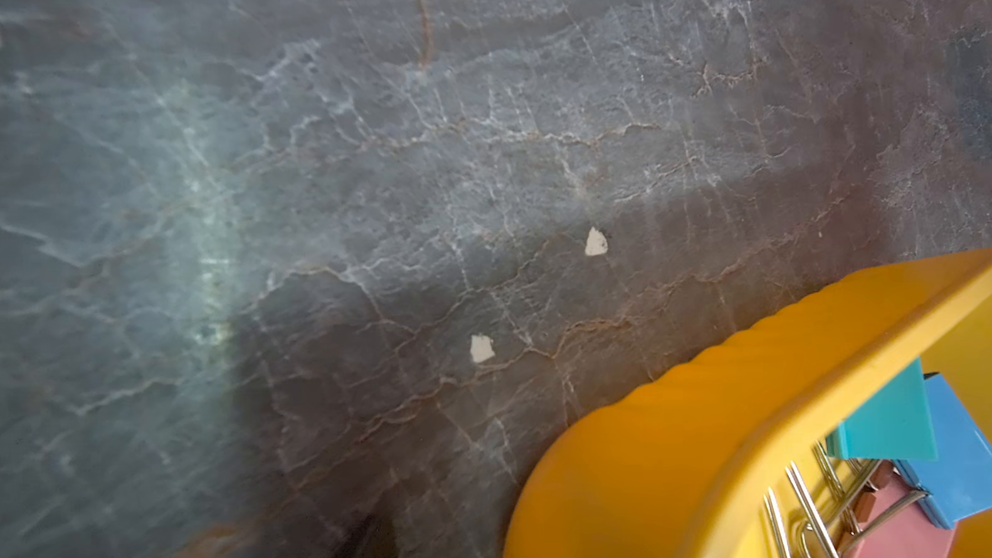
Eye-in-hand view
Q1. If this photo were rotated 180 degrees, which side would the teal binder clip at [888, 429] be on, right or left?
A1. left

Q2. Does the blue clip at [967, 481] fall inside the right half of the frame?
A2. yes

